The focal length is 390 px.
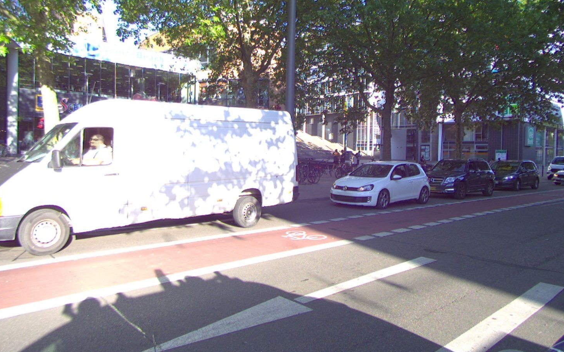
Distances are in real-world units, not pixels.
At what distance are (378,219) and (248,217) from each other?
337cm

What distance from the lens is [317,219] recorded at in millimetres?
9609

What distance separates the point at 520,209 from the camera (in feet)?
40.2

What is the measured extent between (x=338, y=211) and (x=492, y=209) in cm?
471

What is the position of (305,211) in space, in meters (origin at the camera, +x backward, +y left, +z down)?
(-10.82, -0.62, 0.94)

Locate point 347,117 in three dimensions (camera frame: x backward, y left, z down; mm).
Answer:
(-33156, -5551, -4842)

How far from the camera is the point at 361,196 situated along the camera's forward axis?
1186 centimetres

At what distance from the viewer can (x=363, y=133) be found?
77.3m

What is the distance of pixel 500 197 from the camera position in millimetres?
16195

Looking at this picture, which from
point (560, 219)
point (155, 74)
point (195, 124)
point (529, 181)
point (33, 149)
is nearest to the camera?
point (33, 149)

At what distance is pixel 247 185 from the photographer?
8.33m

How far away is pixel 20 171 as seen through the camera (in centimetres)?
544

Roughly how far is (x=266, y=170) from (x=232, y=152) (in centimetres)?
101

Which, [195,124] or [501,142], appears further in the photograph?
[501,142]

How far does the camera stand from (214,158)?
7752 millimetres

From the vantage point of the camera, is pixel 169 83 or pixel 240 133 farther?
pixel 169 83

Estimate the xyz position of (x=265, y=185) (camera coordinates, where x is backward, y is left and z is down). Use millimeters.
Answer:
(-8743, 375, 212)

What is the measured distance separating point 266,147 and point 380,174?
205 inches

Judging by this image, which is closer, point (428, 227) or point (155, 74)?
point (428, 227)

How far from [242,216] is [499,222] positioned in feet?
20.4

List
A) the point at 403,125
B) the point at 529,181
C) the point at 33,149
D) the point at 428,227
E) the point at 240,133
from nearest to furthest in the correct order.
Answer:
the point at 33,149 < the point at 240,133 < the point at 428,227 < the point at 529,181 < the point at 403,125

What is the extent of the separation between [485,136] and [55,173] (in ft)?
202

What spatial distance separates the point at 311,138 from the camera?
76.9 metres
